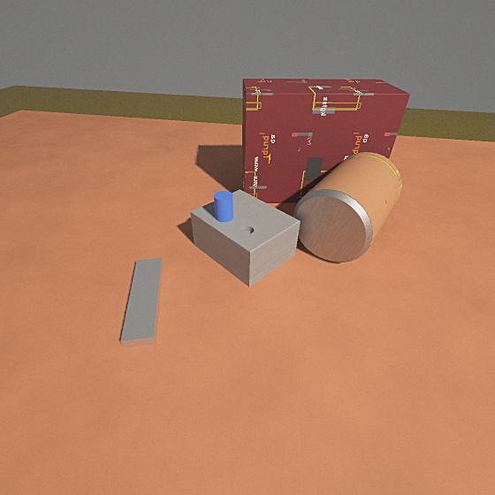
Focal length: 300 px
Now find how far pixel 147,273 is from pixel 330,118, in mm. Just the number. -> 239
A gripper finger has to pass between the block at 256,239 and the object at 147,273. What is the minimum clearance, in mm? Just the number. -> 39
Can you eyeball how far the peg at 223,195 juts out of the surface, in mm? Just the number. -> 23
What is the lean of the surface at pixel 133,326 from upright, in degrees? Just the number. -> 90
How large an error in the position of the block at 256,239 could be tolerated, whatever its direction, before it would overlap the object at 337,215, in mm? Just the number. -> 5
